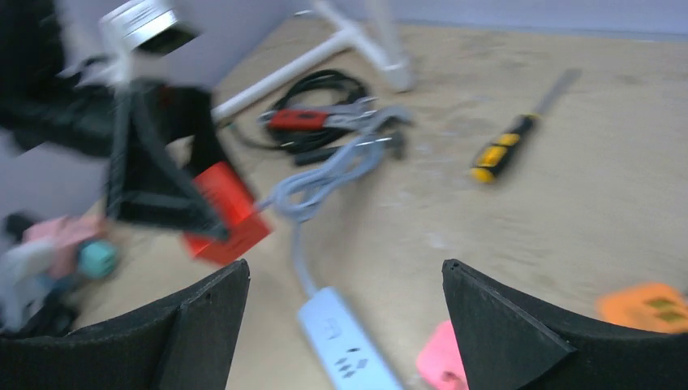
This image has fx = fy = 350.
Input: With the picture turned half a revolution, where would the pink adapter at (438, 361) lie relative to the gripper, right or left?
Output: left
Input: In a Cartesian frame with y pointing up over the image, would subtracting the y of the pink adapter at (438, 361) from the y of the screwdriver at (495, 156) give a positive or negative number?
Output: positive
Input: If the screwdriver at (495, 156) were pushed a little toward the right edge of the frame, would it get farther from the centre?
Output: yes
